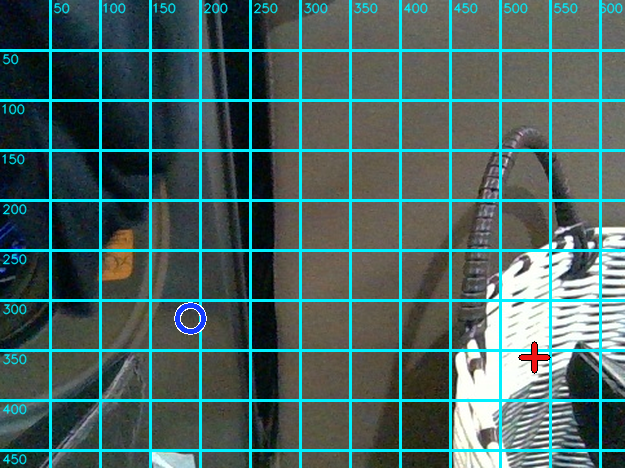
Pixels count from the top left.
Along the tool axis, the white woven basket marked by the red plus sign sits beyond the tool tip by 16 cm.
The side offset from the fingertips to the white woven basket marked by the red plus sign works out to 13 cm to the right.
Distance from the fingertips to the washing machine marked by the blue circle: 28 cm.
